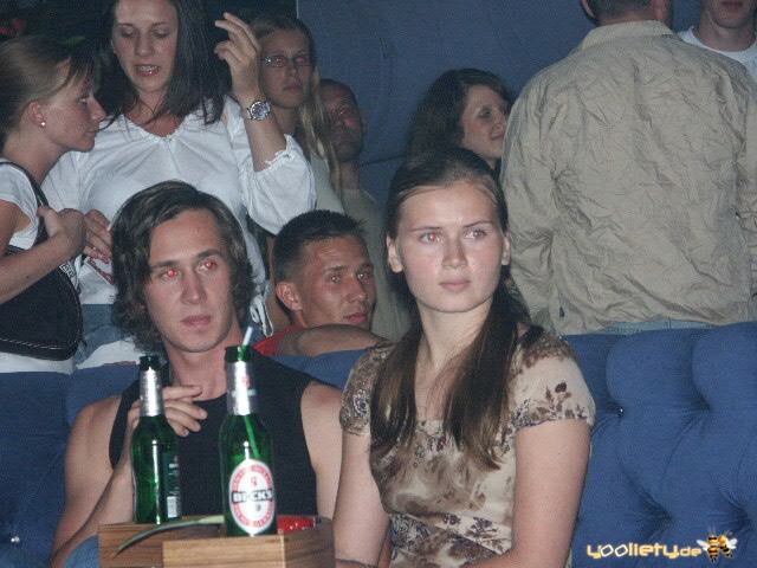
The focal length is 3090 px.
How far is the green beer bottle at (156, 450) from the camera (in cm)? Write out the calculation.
Opposite edges: (151, 355), (158, 523)
Physical size ≈ 22.2 cm
Size in the image = √((158 − 151)² + (523 − 355)²) = 168 px
Depth = focal length × physical size ÷ size in the image = 3090 × 22.2 ÷ 168 = 408.3 cm
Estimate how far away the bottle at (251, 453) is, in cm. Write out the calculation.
Opposite edges: (239, 345), (251, 536)
Physical size ≈ 22.0 cm
Size in the image = √((251 − 239)² + (536 − 345)²) = 191 px
Depth = focal length × physical size ÷ size in the image = 3090 × 22.0 ÷ 191 = 355.9 cm
